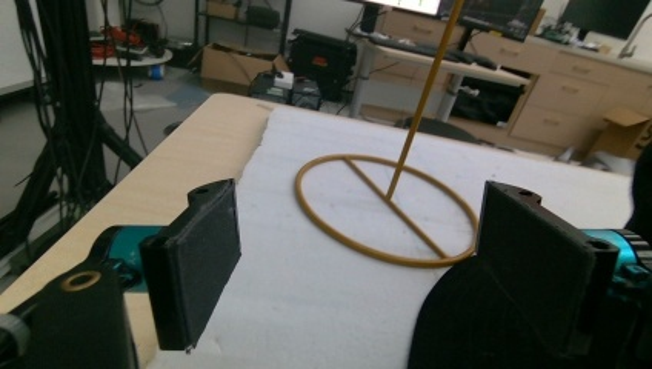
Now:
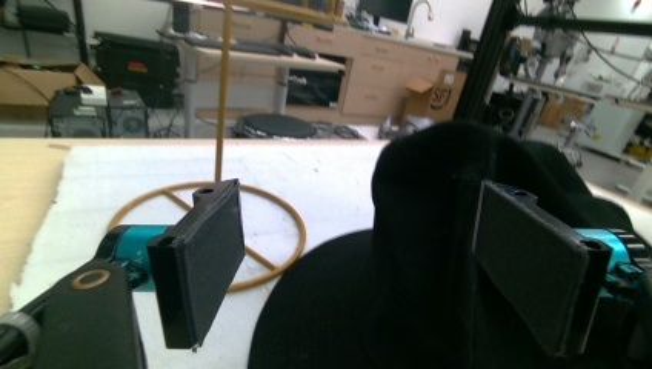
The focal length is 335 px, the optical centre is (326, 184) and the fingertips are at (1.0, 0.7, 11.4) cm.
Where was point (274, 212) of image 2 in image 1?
[447, 204]
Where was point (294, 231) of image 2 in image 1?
[467, 228]
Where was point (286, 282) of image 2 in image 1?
[458, 274]
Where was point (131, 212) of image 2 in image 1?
[315, 168]
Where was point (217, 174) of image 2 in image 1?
[403, 154]
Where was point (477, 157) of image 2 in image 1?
out of view
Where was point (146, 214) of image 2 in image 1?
[327, 173]
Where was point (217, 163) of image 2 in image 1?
[406, 145]
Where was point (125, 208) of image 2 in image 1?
[311, 163]
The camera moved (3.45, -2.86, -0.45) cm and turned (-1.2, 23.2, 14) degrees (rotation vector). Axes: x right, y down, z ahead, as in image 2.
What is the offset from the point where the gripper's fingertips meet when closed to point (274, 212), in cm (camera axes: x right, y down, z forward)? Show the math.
Same point in image 1: (447, 204)
Lens distortion: small
Corrected for the turn = (447, 204) rotated by (1.2, -23.2, -14) degrees = (308, 184)
Shift in x = 308 - 274 = 34 px
Pixels from centre = 308 - 326 = -18 px
Depth = (focal length × move right - pixels from centre × move ahead) / shift = (335 × 3.45 - (-18) × (-0.45)) / 34 = (1155.75 - 8.1) / 34 = 1147.65 / 34 = 33.8 cm
Right of the camera = (x - centre x) × depth / focal length = (274 - 326) × 33.8 / 335 = -5.2 cm
Down from the camera = (y - centre y) × depth / focal length = (212 - 184) × 33.8 / 335 = 2.8 cm
From the fingertips = (right, down, depth) - fingertips = (-5.2, 2.8, 33.8) - (1.0, 0.7, 11.4) = (-6.2, 2.1, 22.4) cm
Between the fingers? no
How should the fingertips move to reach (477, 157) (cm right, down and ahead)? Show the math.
Same point in image 1: out of view, so can't triangulate
Depth ≈ 16.1 cm
Right of the camera = (x - centre x) × depth / focal length = (477 - 326) × 16.1 / 335 = 7.3 cm
Down from the camera = (y - centre y) × depth / focal length = (157 - 184) × 16.1 / 335 = -1.3 cm
From the fingertips = (right, down, depth) - fingertips = (7.3, -1.3, 16.1) - (1.0, 0.7, 11.4) = (6.3, -2.0, 4.7) cm
Between the fingers? no
